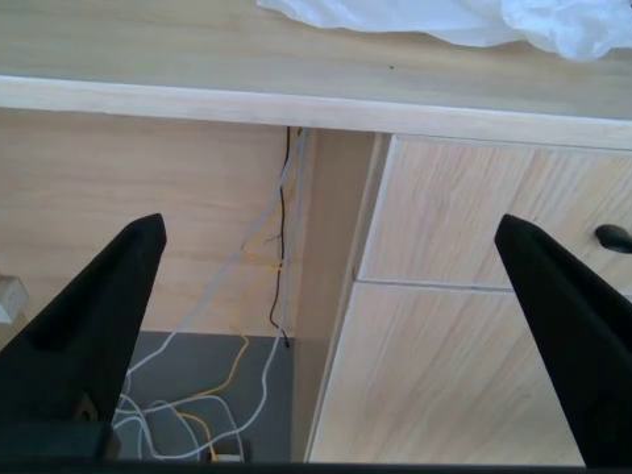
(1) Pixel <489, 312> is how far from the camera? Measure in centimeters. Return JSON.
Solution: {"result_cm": 36}
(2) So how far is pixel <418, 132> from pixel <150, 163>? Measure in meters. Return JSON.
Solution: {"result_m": 0.69}
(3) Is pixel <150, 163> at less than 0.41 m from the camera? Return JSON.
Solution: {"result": false}
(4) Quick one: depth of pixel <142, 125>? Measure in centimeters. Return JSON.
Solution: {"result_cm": 76}
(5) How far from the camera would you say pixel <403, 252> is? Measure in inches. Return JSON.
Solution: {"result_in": 12}
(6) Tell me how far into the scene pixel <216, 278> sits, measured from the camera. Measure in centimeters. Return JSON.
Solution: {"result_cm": 103}
